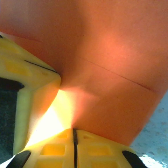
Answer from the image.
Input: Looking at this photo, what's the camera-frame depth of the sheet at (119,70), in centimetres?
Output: The depth is 6.1cm.
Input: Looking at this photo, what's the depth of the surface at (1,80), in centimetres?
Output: The depth is 3.6cm.
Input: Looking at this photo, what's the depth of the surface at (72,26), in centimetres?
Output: The depth is 6.3cm.
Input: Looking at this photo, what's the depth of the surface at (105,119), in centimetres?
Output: The depth is 7.4cm.
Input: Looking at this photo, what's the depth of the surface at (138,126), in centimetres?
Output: The depth is 6.8cm.
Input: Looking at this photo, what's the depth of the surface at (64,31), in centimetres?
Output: The depth is 6.6cm.
